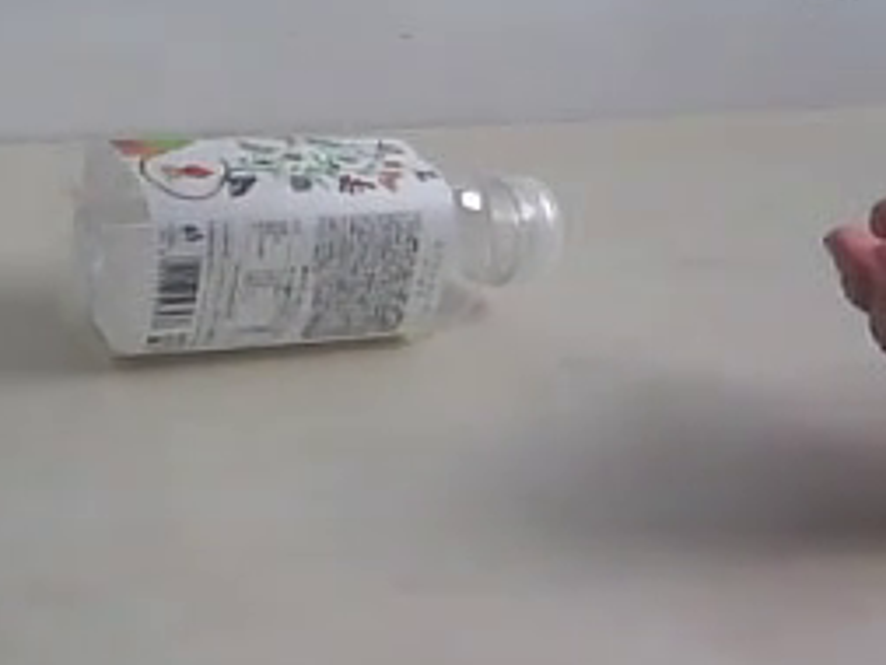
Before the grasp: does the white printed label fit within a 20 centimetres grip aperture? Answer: yep
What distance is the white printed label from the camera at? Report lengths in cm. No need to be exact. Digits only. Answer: 56
